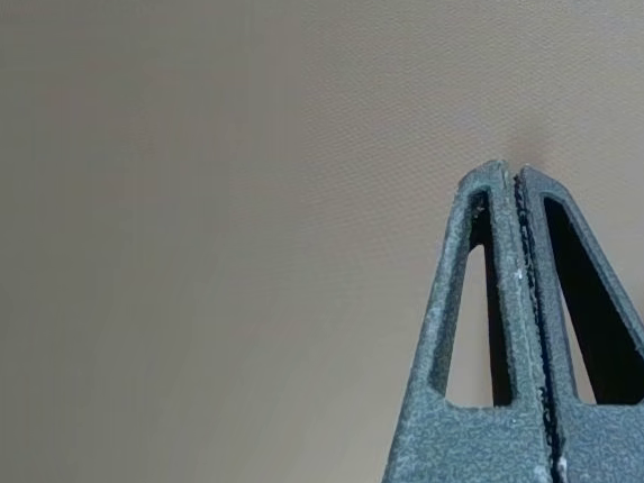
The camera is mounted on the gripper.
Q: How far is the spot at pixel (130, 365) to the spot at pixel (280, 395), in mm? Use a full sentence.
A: A straight line from the spot at pixel (130, 365) to the spot at pixel (280, 395) would be 126 millimeters long.
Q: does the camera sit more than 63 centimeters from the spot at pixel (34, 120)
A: Nope.
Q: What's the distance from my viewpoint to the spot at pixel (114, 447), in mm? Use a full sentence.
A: From the viewpoint of this photo, the spot at pixel (114, 447) is 730 millimeters away.
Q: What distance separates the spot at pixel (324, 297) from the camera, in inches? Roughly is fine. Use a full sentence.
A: The spot at pixel (324, 297) appears at a camera distance of 23 inches.
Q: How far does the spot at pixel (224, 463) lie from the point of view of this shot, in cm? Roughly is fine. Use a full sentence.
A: The spot at pixel (224, 463) sits 74 centimeters from the camera.
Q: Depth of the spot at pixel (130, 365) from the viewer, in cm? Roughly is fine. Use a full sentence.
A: From the lens, the spot at pixel (130, 365) is about 64 centimeters away.
